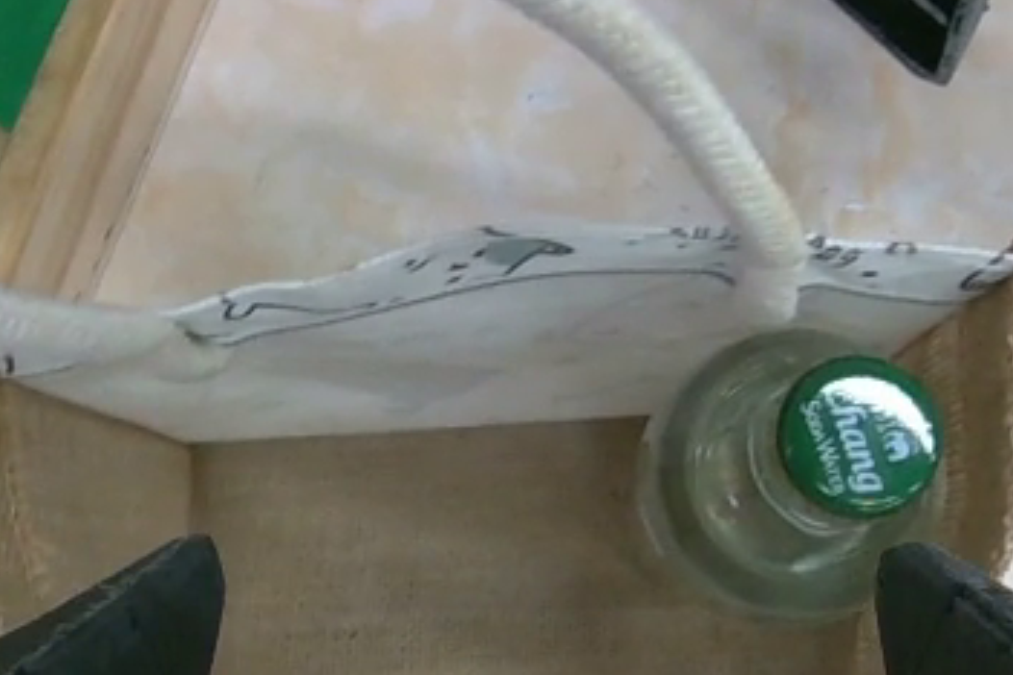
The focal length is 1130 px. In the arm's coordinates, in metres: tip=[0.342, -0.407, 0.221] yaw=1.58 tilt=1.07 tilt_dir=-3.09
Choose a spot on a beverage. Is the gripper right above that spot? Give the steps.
Beverage: pixel (818, 483)
Where the gripper would land: (613, 619)
Gap right in the image ≈ 0.040 m
Gap up in the image ≈ 0.016 m
Image right, in the arm's axes = (cos(yaw), sin(yaw)) = (cos(1.58), sin(1.58)) = (-0.009, 1.000)
Image up, in the arm's axes = (-sin(yaw), cos(yaw)) = (-1.000, -0.009)
Move = gap right × image right + gap up × image up = 0.040 × (-0.009, 1.000) + 0.016 × (-1.000, -0.009) = (-0.016, 0.040) m
Target = tip + move = (0.342, -0.407) + (-0.016, 0.040) = (0.326, -0.367) m
Distance to move = √((-0.016)² + 0.040²) = 0.043 m
Lined up (within 0.02 m)? 0.043 ≥ 0.02, so no
